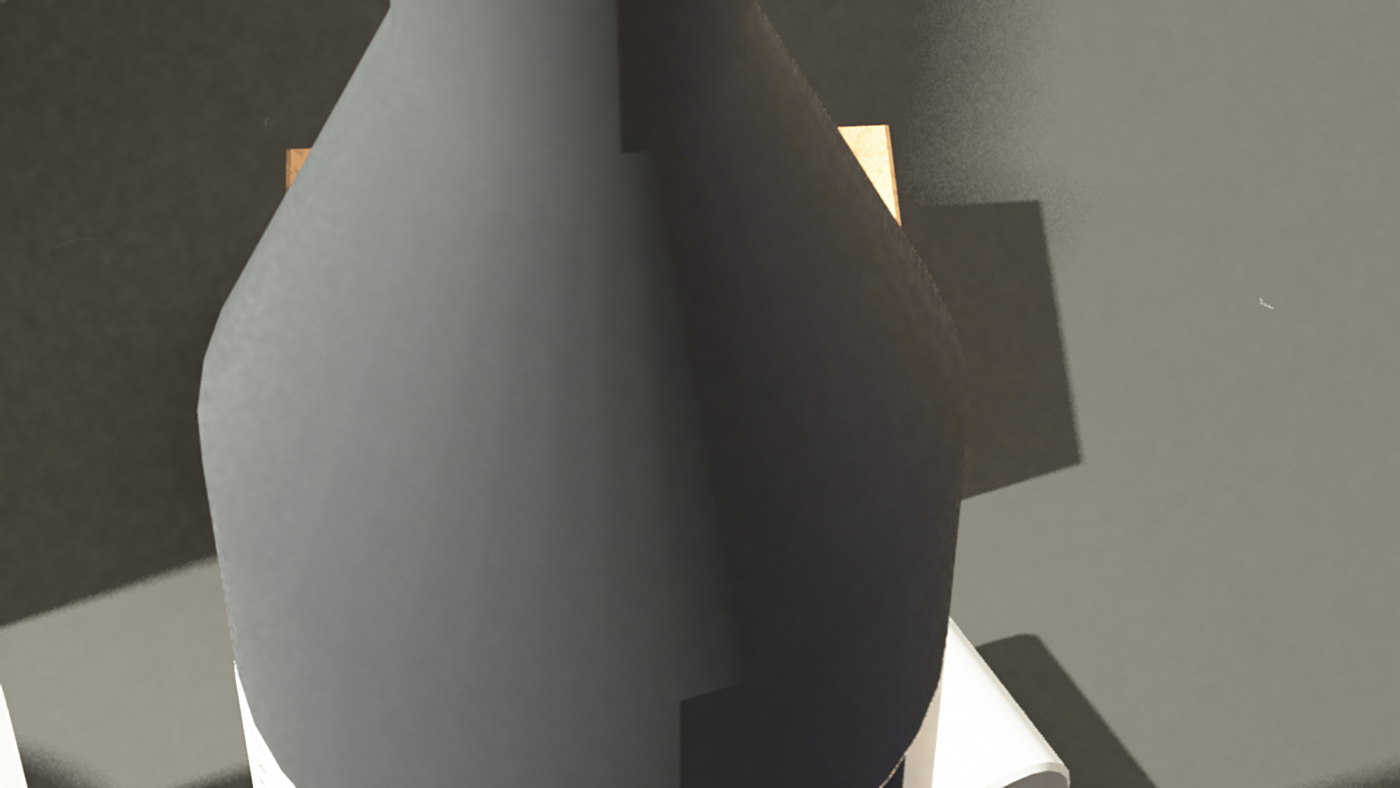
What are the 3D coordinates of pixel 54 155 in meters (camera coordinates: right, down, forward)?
(-0.111, -0.041, 0.633)

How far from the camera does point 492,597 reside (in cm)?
33.4

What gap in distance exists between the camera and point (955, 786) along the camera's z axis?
524 millimetres

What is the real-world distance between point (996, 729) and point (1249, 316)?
11.3 cm

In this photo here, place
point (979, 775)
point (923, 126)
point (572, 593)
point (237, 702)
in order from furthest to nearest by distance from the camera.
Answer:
point (923, 126)
point (237, 702)
point (979, 775)
point (572, 593)

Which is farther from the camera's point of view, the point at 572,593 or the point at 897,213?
the point at 897,213

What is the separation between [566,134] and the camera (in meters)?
0.31

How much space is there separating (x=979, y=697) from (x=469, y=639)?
20.8 centimetres

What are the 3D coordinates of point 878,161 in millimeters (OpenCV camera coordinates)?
(29, -37, 590)

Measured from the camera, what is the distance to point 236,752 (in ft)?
1.83

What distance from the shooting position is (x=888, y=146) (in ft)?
1.94

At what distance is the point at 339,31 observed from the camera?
0.65 m

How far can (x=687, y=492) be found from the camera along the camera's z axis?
1.082 ft

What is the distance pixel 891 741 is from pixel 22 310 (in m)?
0.28

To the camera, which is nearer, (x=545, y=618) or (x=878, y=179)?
(x=545, y=618)

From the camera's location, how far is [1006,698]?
53.7 centimetres

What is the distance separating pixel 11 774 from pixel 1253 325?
0.826 feet

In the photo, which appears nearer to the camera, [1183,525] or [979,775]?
[979,775]

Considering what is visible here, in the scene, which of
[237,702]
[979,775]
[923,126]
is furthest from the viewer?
[923,126]

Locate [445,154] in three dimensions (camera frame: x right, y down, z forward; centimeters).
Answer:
(-2.2, -2.1, 31.6)

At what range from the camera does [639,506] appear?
0.33m

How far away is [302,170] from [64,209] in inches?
11.40

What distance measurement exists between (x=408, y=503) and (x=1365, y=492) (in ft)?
0.95
